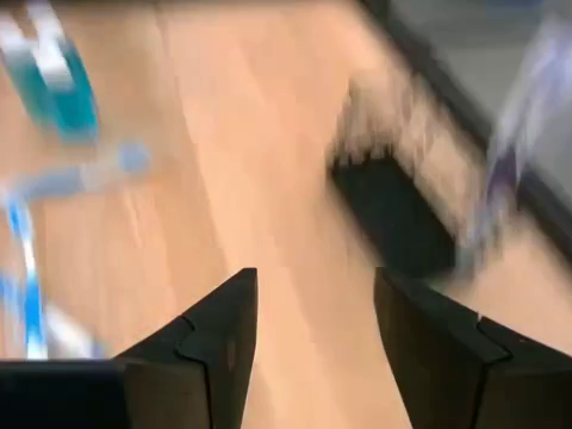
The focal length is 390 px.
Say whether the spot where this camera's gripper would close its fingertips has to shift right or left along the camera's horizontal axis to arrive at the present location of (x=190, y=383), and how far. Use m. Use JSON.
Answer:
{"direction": "left", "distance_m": 0.021}

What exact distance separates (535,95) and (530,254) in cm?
16.9

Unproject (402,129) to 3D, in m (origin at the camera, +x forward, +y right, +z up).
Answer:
(0.414, 0.124, 0.091)

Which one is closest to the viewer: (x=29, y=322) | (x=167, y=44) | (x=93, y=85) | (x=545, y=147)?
(x=29, y=322)

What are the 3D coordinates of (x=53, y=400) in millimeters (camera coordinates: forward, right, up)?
(35, -22, -17)

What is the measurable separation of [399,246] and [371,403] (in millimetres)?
123

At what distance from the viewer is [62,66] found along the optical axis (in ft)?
1.066

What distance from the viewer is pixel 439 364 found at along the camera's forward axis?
71 millimetres

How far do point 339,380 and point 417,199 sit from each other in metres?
0.174

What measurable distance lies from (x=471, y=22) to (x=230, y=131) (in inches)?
83.73

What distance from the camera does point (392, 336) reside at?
0.303 ft

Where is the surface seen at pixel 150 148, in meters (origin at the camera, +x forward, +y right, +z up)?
(0.361, -0.128, 0.062)

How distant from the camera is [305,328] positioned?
0.950 feet

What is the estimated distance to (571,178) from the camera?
153.7cm

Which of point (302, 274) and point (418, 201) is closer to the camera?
point (302, 274)

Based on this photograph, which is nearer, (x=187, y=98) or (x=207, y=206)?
(x=207, y=206)

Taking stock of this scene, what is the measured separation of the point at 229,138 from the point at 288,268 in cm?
14.7

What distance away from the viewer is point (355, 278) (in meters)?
0.317

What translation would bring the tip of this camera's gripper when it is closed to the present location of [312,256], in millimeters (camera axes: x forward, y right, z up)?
(213, 14, -16)

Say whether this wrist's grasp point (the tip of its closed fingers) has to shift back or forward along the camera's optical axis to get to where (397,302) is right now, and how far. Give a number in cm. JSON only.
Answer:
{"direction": "back", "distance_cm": 2.1}

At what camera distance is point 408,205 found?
345 mm

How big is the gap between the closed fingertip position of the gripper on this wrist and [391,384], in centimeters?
20.7

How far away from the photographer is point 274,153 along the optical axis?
14.85 inches

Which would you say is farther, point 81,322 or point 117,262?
point 117,262

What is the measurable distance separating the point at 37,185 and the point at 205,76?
0.664 ft

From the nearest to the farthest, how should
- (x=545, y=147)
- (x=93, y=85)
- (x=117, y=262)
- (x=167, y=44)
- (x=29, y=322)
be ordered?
(x=29, y=322) < (x=117, y=262) < (x=93, y=85) < (x=167, y=44) < (x=545, y=147)

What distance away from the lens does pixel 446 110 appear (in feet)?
1.433
